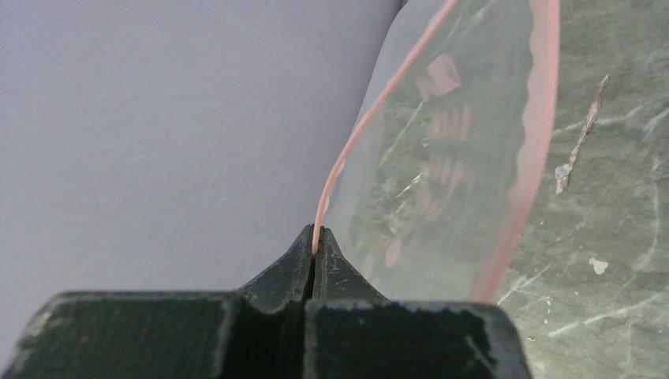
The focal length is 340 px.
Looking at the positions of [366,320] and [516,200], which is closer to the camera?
[366,320]

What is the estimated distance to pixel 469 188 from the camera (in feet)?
1.23

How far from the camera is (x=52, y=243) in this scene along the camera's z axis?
0.35 meters

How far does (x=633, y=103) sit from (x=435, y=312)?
0.34 meters

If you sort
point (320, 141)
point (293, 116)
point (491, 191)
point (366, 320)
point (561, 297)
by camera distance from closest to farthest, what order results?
point (366, 320), point (561, 297), point (491, 191), point (293, 116), point (320, 141)

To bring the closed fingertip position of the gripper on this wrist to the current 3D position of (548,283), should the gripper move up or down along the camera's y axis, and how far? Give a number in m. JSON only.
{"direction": "down", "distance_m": 0.061}

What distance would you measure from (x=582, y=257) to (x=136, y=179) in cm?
44.1

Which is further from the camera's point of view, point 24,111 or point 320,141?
point 320,141

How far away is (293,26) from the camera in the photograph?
44.0 cm

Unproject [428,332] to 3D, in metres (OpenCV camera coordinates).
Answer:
(0.009, 0.013, 0.032)

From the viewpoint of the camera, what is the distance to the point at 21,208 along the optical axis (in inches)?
12.93

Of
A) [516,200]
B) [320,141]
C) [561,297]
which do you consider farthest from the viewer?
[320,141]

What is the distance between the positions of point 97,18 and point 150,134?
11.8 cm

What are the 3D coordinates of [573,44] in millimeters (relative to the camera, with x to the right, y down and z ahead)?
(219, -134, 308)

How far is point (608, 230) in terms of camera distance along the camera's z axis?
0.26 meters

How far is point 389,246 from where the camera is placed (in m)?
0.45

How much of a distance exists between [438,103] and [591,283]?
25.6 cm

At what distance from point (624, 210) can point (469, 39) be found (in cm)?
25.2

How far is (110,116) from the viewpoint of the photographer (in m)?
0.35

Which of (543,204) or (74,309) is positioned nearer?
(74,309)

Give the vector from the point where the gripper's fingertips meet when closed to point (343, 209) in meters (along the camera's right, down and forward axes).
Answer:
(0.021, 0.010, 0.378)

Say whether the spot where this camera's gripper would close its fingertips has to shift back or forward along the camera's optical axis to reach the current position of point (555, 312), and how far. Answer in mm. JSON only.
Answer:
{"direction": "forward", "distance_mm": 130}

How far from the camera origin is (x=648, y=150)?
25.4 centimetres

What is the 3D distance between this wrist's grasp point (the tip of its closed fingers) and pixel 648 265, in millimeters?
252

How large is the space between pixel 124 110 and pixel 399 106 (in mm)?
337

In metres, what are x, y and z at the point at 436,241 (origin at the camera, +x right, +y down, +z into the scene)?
(0.120, 0.058, 0.396)

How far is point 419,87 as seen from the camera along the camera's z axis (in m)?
0.46
